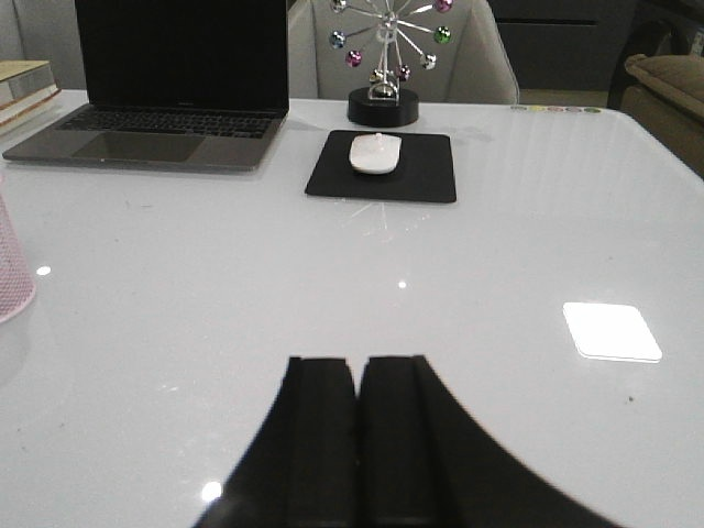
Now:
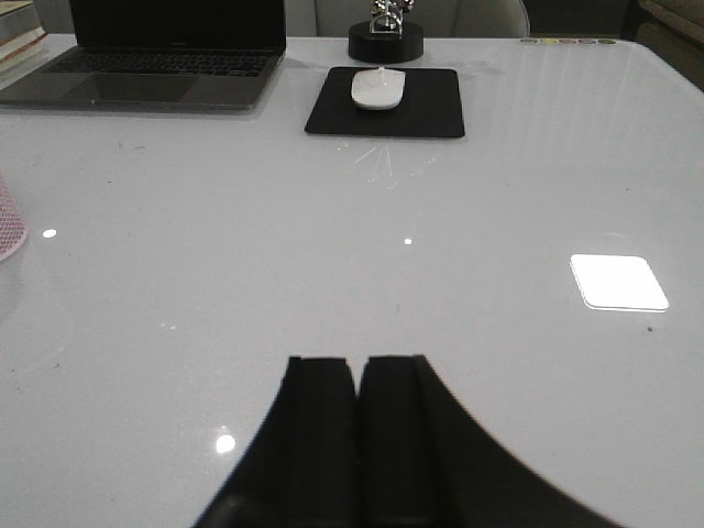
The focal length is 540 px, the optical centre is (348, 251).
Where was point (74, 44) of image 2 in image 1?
[85, 101]
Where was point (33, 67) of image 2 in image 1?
[45, 123]
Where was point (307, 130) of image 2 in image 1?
[307, 192]
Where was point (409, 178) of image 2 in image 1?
[404, 242]
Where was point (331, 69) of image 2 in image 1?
[331, 132]
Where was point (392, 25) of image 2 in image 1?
[389, 92]
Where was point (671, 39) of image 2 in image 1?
[656, 103]
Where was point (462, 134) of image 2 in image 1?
[454, 199]
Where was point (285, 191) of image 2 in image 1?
[285, 253]
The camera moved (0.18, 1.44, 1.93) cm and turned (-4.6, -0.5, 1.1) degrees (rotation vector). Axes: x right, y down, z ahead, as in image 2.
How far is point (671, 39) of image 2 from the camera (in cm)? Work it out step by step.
Match in image 1: (656, 103)
Lens distortion: small
Corrected for the turn = (656, 103) rotated by (4.6, 0.5, -1.1) degrees = (667, 48)
Parallax in y = 48 - 39 = 9 px, too small to triangulate
Depth ≈ 134.2 cm
